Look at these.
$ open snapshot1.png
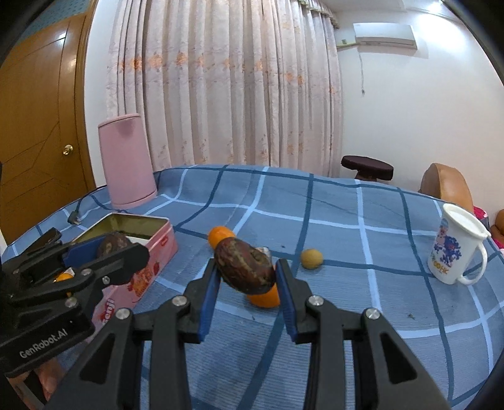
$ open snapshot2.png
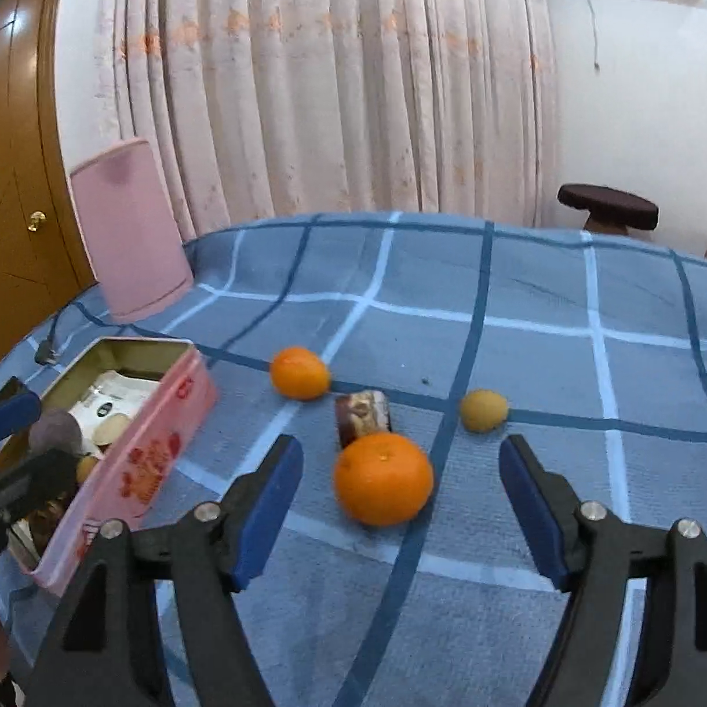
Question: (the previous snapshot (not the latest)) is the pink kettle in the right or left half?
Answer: left

